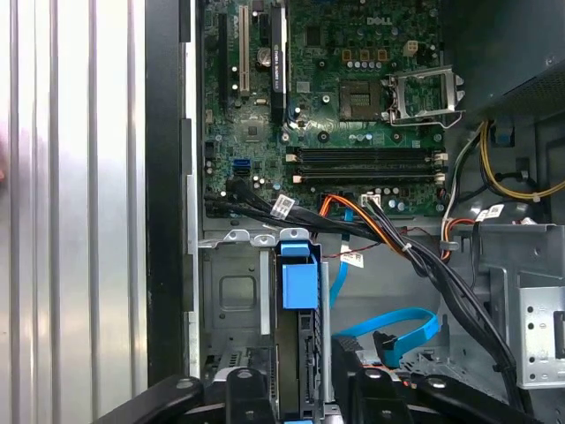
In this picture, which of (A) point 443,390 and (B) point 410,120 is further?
(B) point 410,120

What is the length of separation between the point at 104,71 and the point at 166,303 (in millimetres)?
295

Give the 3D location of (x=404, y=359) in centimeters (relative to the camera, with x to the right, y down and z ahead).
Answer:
(12.8, 14.8, 36.0)

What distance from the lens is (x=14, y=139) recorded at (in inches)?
14.15

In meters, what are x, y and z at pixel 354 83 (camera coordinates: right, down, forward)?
(0.075, -0.134, 0.354)

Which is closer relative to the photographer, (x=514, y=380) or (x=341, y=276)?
(x=514, y=380)

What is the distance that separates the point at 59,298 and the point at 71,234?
0.217 ft

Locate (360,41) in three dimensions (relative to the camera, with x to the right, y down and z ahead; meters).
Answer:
(0.082, -0.179, 0.357)

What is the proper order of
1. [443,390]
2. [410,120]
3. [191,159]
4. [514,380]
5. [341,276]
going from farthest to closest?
1. [410,120]
2. [341,276]
3. [514,380]
4. [191,159]
5. [443,390]

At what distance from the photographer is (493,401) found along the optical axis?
0.325ft

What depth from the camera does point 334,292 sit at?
0.296 m

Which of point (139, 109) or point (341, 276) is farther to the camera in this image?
point (139, 109)

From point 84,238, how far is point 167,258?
0.221 m

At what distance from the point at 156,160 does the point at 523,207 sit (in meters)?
0.364

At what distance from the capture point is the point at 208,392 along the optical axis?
10.7 cm

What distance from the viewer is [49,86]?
363mm

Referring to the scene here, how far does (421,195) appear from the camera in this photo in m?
0.356

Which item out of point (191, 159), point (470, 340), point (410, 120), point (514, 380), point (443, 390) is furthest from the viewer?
point (410, 120)

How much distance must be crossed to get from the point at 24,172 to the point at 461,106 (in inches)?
17.49

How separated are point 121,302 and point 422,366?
31.0 centimetres

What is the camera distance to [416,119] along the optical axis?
352mm

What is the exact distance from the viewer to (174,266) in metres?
0.189

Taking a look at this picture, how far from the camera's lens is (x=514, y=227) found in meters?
0.251
